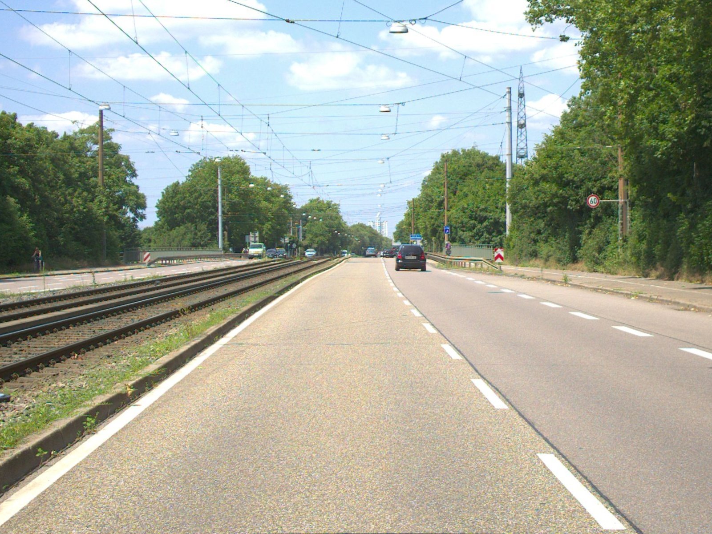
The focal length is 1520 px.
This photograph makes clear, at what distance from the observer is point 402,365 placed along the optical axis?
61.6 feet

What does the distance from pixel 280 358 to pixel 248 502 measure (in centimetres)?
1082

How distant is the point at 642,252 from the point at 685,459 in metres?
54.6

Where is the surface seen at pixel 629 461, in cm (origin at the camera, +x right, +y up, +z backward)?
(192, -136, -1068)

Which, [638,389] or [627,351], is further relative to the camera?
[627,351]

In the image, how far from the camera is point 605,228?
253 ft

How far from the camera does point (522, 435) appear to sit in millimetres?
12011

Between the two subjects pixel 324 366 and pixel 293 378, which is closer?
pixel 293 378

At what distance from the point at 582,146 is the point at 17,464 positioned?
2584 inches

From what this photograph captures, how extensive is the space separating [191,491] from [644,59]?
46.6 meters

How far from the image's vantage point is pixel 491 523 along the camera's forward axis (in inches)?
328

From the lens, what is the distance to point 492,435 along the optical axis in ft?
39.7

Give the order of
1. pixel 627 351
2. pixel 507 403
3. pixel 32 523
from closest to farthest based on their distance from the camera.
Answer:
pixel 32 523
pixel 507 403
pixel 627 351

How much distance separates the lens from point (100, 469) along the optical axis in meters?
10.2

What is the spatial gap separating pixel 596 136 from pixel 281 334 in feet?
168

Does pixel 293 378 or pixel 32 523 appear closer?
pixel 32 523

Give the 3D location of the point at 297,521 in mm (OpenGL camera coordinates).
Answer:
(-321, -1382, -8342)

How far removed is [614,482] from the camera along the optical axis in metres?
9.78

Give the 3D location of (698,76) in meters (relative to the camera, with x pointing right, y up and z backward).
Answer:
(9.82, 5.41, -43.54)

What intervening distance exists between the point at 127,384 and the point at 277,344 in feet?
25.6

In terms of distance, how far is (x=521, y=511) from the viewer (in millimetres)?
8690

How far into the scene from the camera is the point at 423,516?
27.9 feet

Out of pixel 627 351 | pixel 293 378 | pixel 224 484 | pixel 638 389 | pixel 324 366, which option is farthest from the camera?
pixel 627 351
